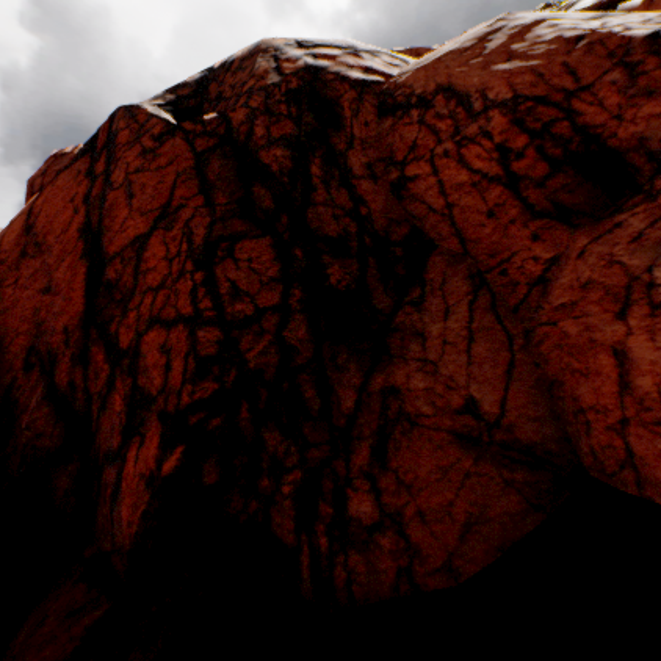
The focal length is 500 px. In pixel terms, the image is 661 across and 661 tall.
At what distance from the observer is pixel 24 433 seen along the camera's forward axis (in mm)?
10555

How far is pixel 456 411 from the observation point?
27.0ft

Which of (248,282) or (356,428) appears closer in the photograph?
(356,428)

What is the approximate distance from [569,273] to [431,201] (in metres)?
2.96

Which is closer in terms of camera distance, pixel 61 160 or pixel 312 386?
pixel 312 386

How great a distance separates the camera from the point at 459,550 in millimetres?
6848

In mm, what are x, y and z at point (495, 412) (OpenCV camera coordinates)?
(2506, 1247, 8125)

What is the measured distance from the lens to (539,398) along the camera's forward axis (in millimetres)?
8135

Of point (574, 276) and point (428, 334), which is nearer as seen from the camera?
point (574, 276)

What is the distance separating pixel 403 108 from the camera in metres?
10.6

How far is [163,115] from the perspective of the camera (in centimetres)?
1158

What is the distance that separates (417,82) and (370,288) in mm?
4575

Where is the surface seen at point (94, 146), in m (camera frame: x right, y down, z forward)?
(-6.34, -4.95, 12.63)

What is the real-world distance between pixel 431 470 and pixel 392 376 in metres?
1.69

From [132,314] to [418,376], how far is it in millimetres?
5423

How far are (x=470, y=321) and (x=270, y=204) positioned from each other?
4357 millimetres

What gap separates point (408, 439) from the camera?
26.4ft

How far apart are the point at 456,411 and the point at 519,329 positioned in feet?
5.87

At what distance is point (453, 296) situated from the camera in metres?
9.28

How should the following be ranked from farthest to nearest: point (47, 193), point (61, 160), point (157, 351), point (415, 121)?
point (61, 160), point (47, 193), point (415, 121), point (157, 351)

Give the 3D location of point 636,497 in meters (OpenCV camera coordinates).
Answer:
(3.73, 2.04, 6.75)

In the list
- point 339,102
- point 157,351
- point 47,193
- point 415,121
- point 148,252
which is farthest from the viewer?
point 47,193

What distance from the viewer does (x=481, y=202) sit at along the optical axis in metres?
9.33
